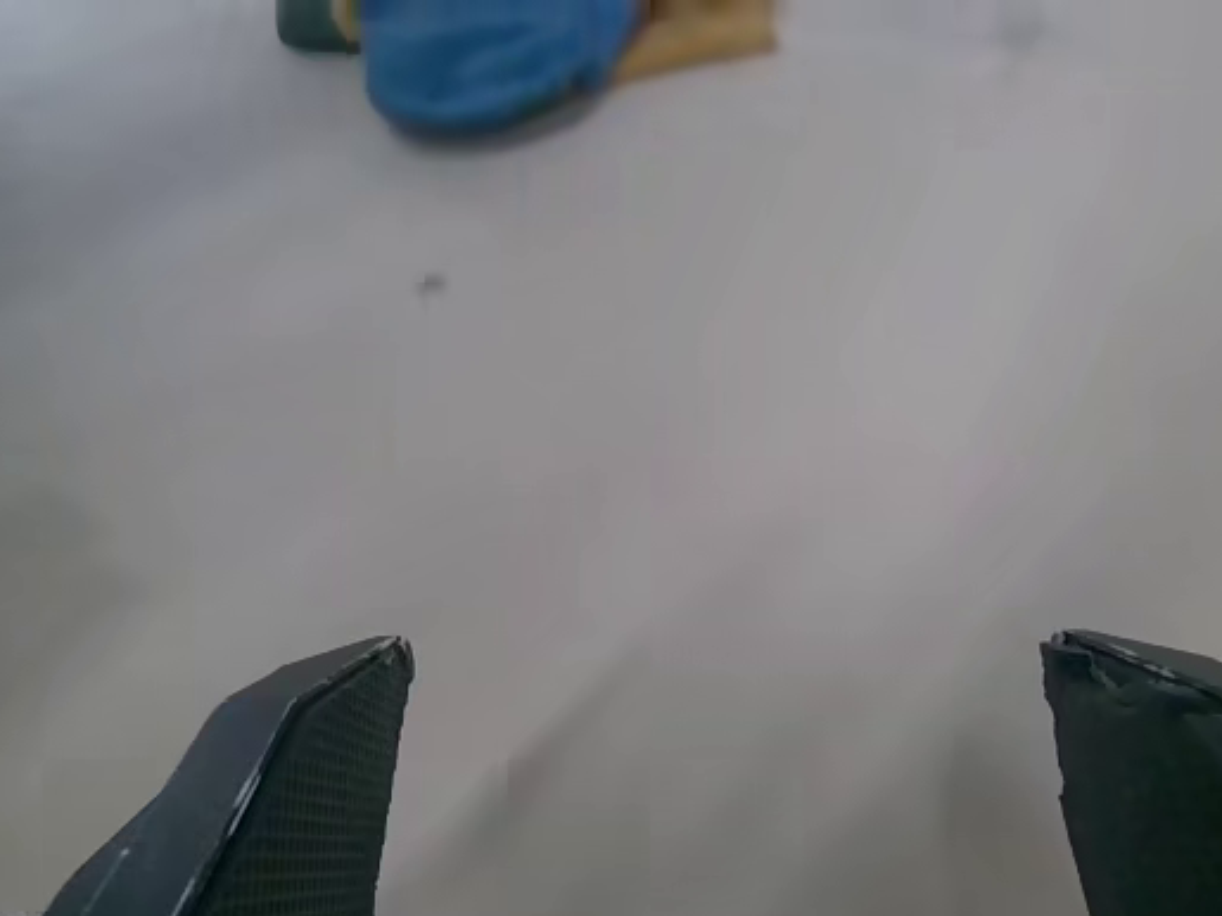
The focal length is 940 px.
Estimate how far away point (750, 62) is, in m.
0.320
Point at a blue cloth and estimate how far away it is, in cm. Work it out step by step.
Position in the image: (452, 65)
Opposite edges: (366, 66), (611, 66)
Size in the image = 611 - 366 = 245 px
Real size ≈ 8.8 cm
Distance from the camera = focal length × real size / size in the image = 940 × 8.8 / 245 = 33.8 cm
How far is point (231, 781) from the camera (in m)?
0.066
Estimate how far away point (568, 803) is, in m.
0.146
